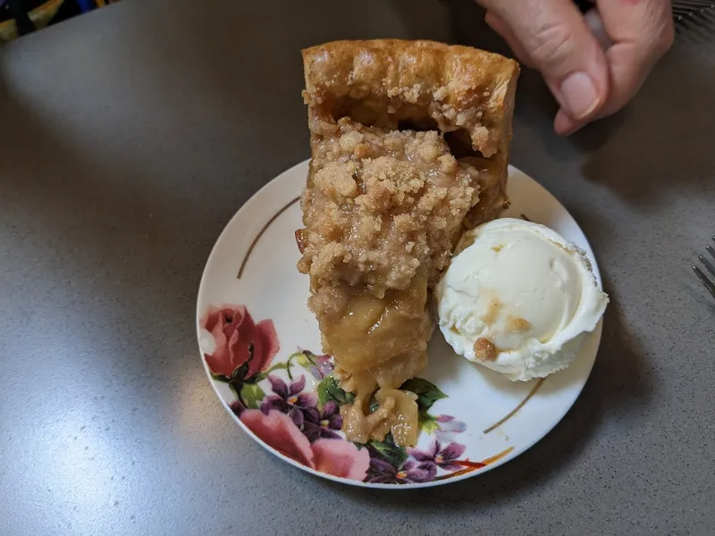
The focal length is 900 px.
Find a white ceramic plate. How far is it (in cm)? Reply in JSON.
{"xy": [307, 387], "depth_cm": 37.4}
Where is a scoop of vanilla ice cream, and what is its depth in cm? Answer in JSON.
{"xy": [517, 298], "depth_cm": 34.1}
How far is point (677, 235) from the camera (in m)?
0.417
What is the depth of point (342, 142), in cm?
36.2
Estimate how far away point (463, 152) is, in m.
0.379
